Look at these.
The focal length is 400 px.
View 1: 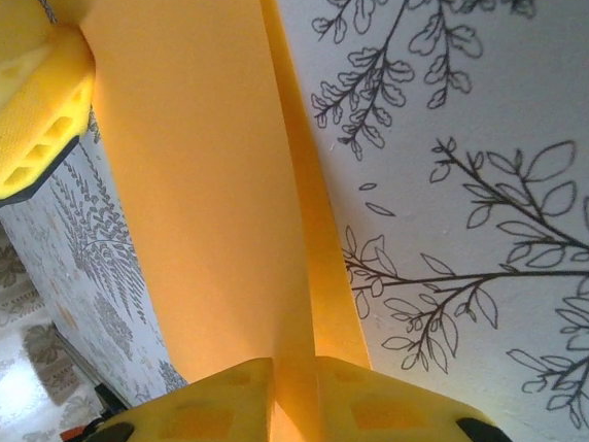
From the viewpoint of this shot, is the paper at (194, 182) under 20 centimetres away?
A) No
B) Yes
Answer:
B
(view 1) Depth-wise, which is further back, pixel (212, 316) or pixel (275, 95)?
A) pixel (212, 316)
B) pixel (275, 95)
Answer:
A
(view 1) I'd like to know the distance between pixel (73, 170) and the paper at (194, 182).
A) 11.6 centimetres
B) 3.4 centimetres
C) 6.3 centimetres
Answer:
A
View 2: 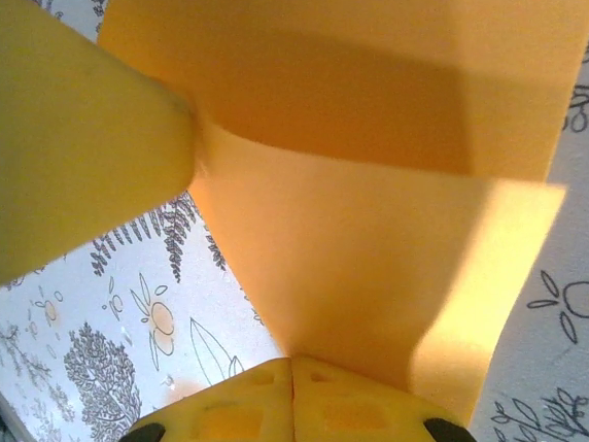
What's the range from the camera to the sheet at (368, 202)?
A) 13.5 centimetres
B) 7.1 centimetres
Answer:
B
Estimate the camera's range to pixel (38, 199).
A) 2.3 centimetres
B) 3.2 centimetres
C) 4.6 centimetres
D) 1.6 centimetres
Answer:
C
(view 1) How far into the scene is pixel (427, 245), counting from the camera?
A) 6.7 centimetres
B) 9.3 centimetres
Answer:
A
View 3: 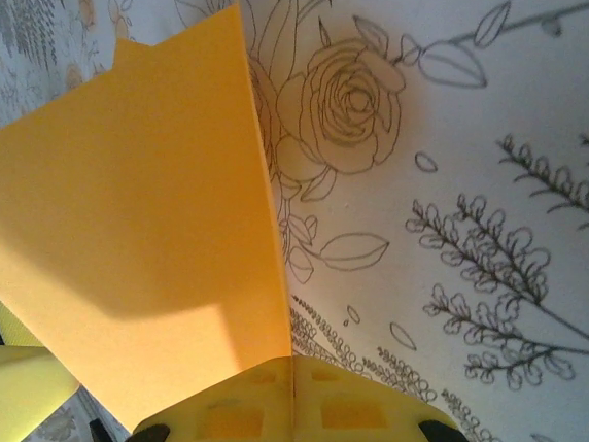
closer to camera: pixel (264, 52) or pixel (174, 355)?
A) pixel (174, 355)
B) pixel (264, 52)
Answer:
B
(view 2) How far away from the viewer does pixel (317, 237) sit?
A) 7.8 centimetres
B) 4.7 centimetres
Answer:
A
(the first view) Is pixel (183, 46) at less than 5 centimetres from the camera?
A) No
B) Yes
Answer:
A
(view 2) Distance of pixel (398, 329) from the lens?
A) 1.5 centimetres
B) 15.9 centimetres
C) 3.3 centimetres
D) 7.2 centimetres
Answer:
D
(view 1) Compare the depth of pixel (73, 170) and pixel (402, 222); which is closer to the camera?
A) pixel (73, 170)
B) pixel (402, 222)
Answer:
B
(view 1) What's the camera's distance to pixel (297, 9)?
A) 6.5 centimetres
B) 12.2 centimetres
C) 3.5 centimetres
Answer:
A
